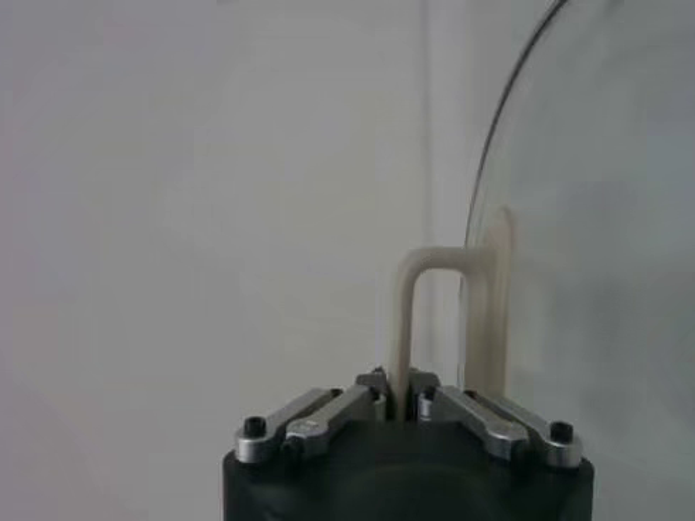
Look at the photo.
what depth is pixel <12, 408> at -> Approximately 57.8 cm.
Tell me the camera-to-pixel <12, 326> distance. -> Approximately 57.1 cm.
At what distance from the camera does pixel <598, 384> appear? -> Approximately 24.4 cm.
